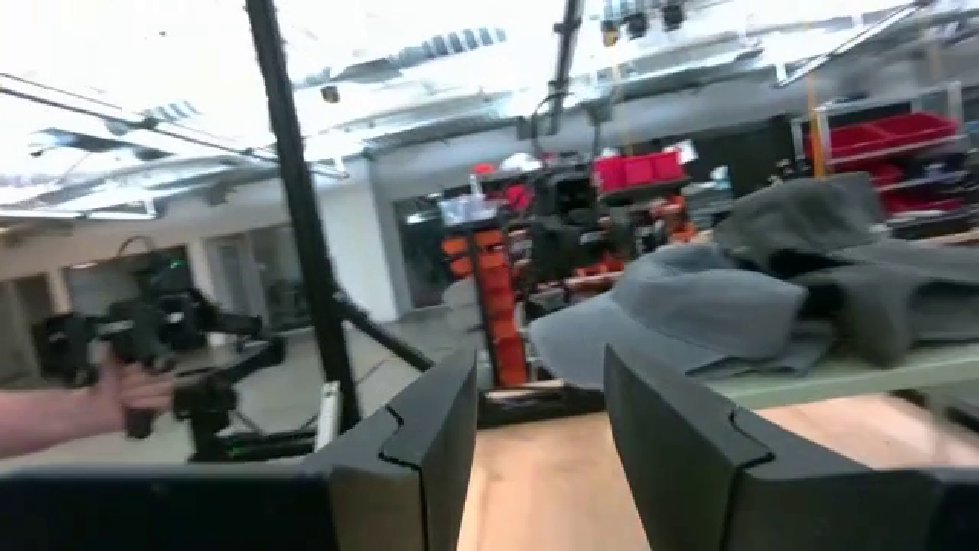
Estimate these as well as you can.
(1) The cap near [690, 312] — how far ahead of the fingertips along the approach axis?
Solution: about 22.9 cm
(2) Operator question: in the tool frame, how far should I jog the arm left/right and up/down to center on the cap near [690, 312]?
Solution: right: 13.4 cm, then down: 9.2 cm
